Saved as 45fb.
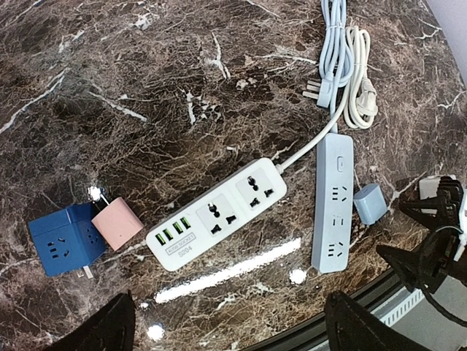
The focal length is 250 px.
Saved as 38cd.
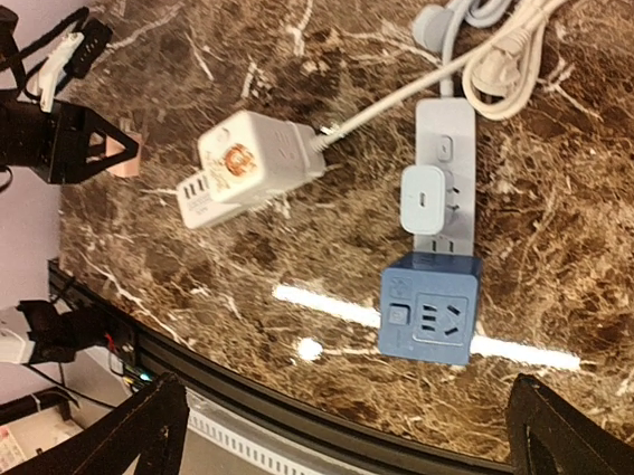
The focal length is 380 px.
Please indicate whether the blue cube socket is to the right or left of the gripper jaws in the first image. Left
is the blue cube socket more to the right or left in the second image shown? Right
